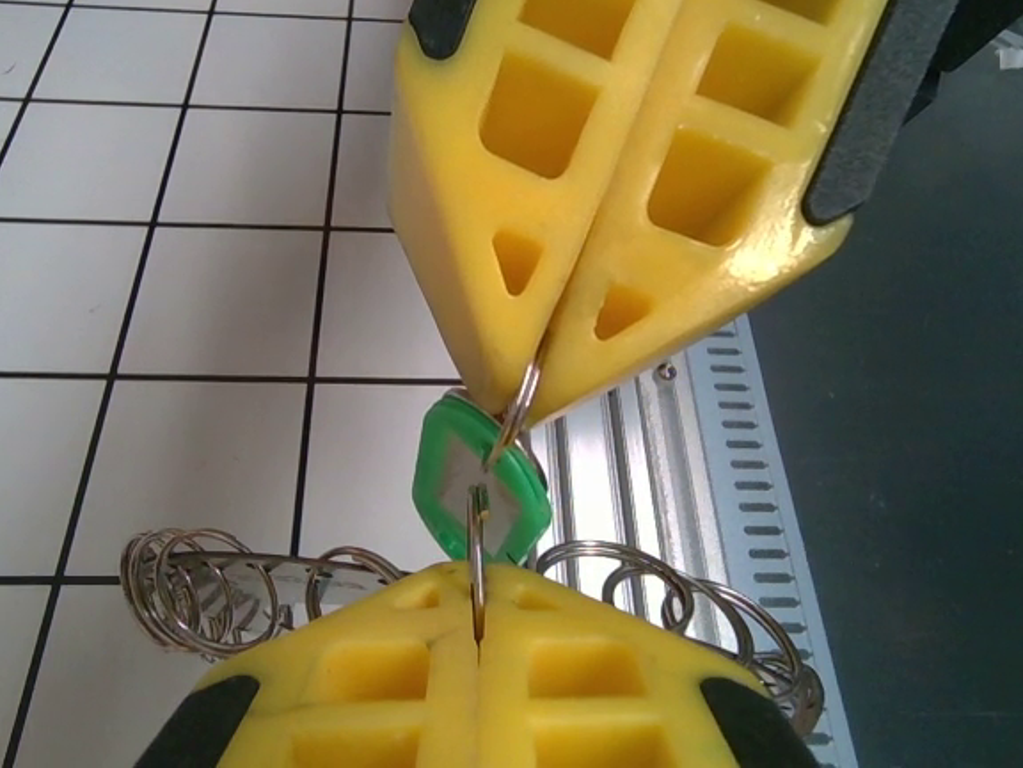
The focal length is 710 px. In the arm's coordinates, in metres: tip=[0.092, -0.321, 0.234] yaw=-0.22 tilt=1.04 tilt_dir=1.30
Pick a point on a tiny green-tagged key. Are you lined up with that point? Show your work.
Tiny green-tagged key: at (459, 431)
Where the gripper would land if lowered straight down: (425, 734)
Gap right in the image ≈ -0.002 m
Gap up in the image ≈ 0.022 m
Image right, in the arm's axes = (cos(yaw), sin(yaw)) = (cos(-0.22), sin(-0.22)) = (0.976, -0.218)
Image up, in the arm's axes = (-sin(yaw), cos(yaw)) = (0.218, 0.976)
Move = gap right × image right + gap up × image up = -0.002 × (0.976, -0.218) + 0.022 × (0.218, 0.976) = (0.003, 0.022) m
New position = tip + move = (0.092, -0.321) + (0.003, 0.022) = (0.095, -0.299) m
Length of the move = √(0.003² + 0.022²) = 0.022 m
Lined up (within 0.02 m)? 0.022 ≥ 0.02, so no
